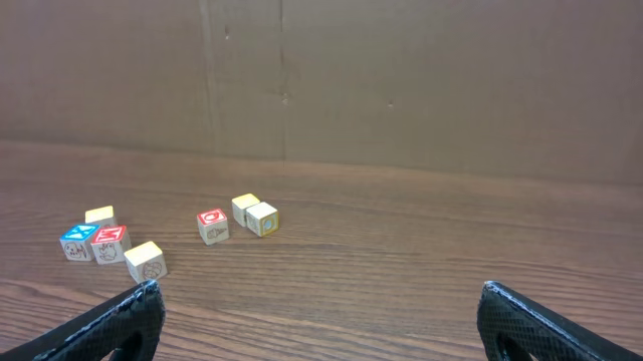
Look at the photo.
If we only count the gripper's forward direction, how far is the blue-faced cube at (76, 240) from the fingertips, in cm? approx. 22.8 cm
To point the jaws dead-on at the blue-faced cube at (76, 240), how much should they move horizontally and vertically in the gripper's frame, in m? left: 0.273 m, then down: 0.142 m
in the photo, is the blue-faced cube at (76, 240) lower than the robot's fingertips no
